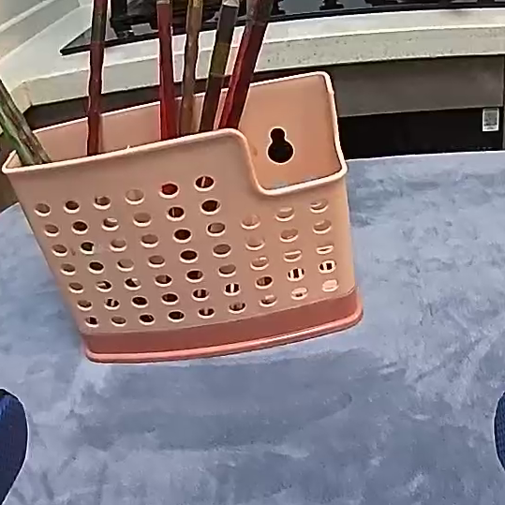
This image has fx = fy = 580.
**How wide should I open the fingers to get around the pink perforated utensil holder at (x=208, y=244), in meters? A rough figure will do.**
0.18 meters

